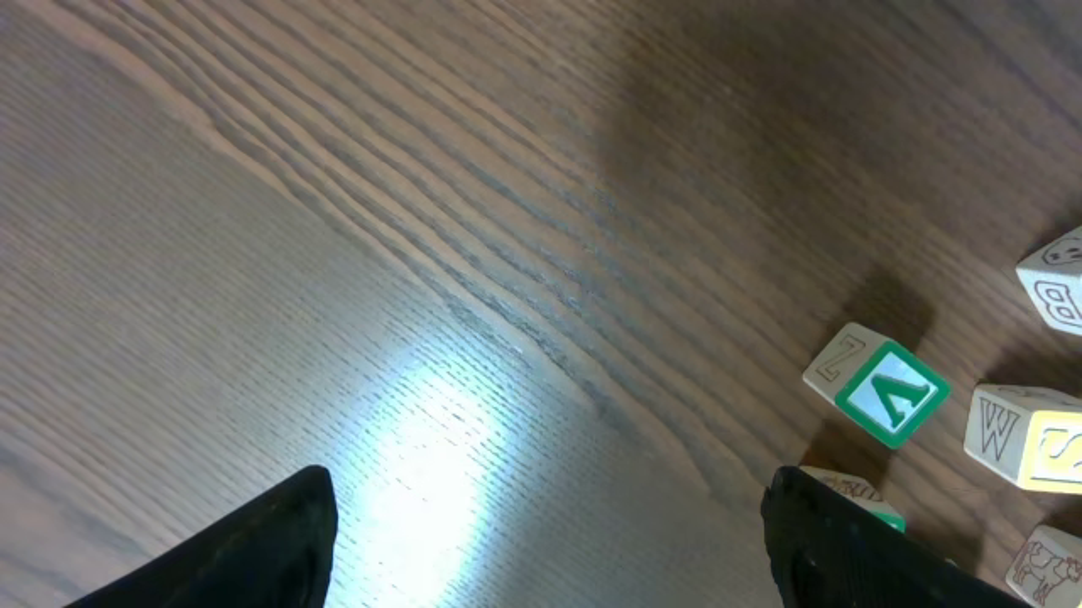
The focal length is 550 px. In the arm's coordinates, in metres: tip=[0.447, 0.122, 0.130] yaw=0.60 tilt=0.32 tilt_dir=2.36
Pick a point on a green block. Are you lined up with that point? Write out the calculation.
Green block: at (896, 390)
Going straight down, the gripper lands at: (562, 338)
Error right in the image ≈ 0.119 m
Error up in the image ≈ -0.009 m
Image right, in the arm's axes = (cos(yaw), sin(yaw)) = (cos(0.60), sin(0.60)) = (0.825, 0.565)
Image up, in the arm's axes = (-sin(yaw), cos(yaw)) = (-0.565, 0.825)
Move = error right · image right + error up · image up = 0.119 · (0.825, 0.565) + (-0.009) · (-0.565, 0.825) = (0.103, 0.060) m
Target = tip + move = (0.447, 0.122) + (0.103, 0.060) = (0.550, 0.182) m
Distance to move = √(0.103² + 0.060²) = 0.119 m
Lined up (within 0.02 m)? 0.119 ≥ 0.02, so no
